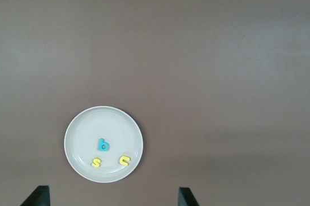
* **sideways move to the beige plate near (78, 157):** Left 12 cm
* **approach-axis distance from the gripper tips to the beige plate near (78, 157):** 40 cm
